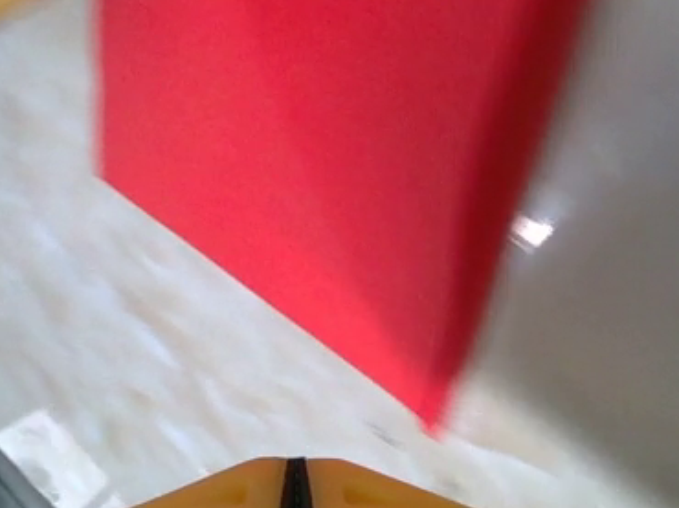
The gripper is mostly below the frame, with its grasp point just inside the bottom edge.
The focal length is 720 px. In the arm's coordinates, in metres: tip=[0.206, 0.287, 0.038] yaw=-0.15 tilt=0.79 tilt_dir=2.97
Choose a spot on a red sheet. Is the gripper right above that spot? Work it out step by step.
Red sheet: at (336, 50)
Spot straight below the gripper: (430, 390)
Offset right in the image ≈ -0.021 m
Offset up in the image ≈ 0.049 m
Image right, in the arm's axes = (cos(yaw), sin(yaw)) = (cos(-0.15), sin(-0.15)) = (0.989, -0.149)
Image up, in the arm's axes = (-sin(yaw), cos(yaw)) = (0.149, 0.989)
Move = offset right * image right + offset up * image up = -0.021 * (0.989, -0.149) + 0.049 * (0.149, 0.989) = (-0.013, 0.052) m
Target = tip + move = (0.206, 0.287) + (-0.013, 0.052) = (0.193, 0.339) m
Length of the move = sqrt((-0.013)^2 + 0.052^2) = 0.054 m
Lined up (within 0.02 m)? 0.054 >= 0.02, so no
